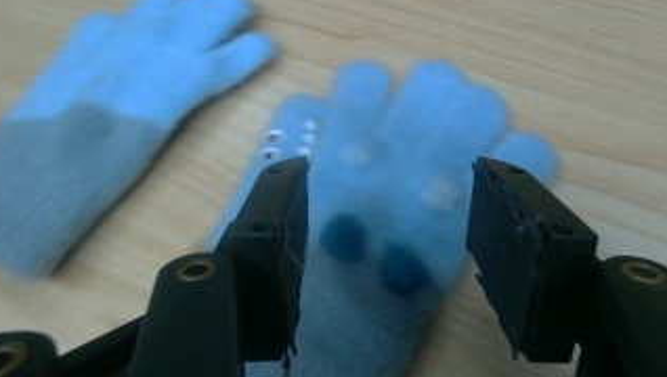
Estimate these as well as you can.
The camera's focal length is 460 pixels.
please estimate depth for pixel column 420, row 137 6 in
Is pixel column 653, row 124 less than 9.3 in out from the lens? Yes or no? yes
Which is the more distant of pixel column 51, row 34 and pixel column 7, row 118? pixel column 51, row 34
Is it pixel column 292, row 168 or pixel column 372, row 283 that's closer to the camera? pixel column 292, row 168
How far from pixel column 372, row 283 is pixel column 51, row 34? 7 in
